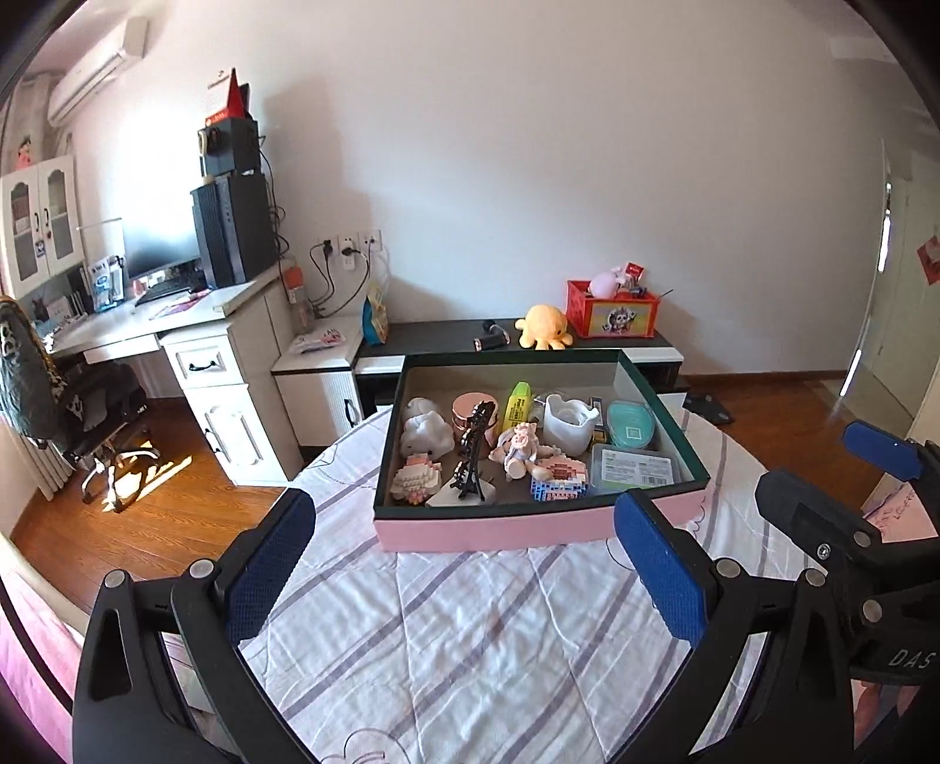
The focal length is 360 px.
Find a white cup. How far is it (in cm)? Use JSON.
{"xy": [567, 424], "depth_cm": 33.8}
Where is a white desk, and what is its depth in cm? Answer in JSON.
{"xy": [194, 352], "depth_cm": 88.9}
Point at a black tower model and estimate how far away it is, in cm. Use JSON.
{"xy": [473, 459], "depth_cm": 31.0}
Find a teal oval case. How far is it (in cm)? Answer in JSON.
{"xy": [632, 424], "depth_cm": 35.0}
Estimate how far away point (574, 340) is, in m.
1.279
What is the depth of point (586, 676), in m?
0.178
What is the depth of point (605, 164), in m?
1.143
